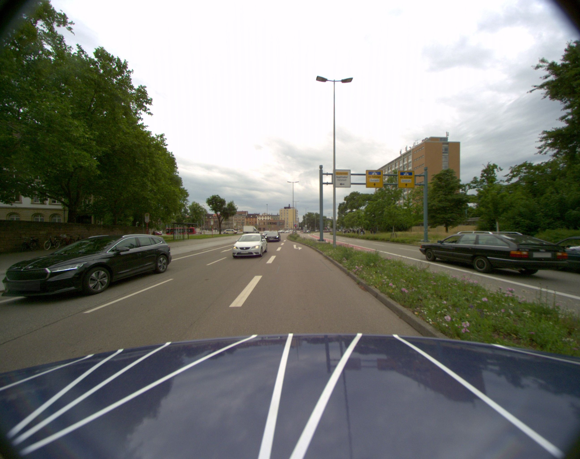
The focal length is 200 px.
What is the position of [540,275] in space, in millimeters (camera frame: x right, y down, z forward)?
(6626, 1147, 5420)

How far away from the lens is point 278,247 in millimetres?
19588

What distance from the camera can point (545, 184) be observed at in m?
22.7

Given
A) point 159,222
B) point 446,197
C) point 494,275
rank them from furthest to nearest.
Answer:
point 159,222, point 446,197, point 494,275

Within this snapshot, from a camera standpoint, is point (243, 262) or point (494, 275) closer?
point (494, 275)

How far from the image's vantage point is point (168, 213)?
41.7 meters

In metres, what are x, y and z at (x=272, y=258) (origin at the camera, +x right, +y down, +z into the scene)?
(-1.15, 1.64, 12.34)

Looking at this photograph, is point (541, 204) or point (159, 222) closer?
point (541, 204)

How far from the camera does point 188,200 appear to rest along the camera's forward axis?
47.5 metres

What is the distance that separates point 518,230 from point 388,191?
32.2 m

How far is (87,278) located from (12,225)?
629 inches

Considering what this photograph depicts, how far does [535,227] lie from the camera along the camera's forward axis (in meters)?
19.3

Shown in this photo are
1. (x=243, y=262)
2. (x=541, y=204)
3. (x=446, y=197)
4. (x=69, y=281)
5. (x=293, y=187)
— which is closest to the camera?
(x=69, y=281)

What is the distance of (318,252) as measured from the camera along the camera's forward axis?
14.0 metres

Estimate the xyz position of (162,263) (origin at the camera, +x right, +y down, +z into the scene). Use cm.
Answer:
(-530, 132, 839)

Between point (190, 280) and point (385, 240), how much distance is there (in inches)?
1052

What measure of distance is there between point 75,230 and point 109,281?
20.2 m

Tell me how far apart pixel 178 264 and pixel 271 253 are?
609 centimetres

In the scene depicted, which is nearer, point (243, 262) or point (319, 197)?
point (243, 262)

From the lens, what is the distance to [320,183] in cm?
1963

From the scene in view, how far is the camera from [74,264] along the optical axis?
5.27 metres

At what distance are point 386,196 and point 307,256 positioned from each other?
48.1m

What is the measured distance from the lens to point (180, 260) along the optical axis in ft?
42.6
